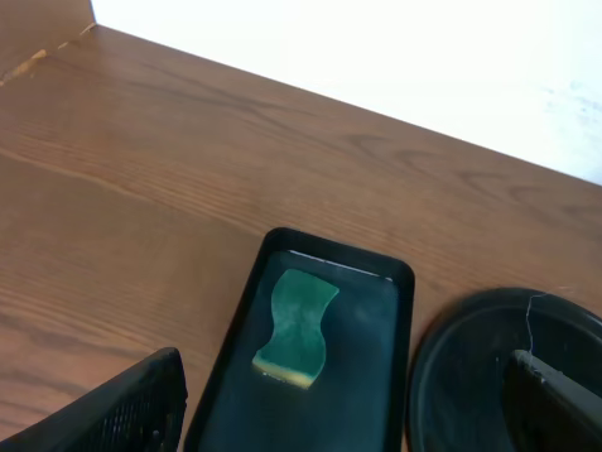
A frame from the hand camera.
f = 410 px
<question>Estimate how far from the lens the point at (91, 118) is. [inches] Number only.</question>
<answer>25.3</answer>
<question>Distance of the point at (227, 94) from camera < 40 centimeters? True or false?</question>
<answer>false</answer>
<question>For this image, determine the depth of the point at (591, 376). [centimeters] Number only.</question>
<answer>46.9</answer>
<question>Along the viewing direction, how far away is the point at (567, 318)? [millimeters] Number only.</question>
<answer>514</answer>
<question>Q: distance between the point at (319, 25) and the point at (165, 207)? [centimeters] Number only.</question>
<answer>38.3</answer>
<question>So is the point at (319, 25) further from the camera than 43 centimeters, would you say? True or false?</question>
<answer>true</answer>
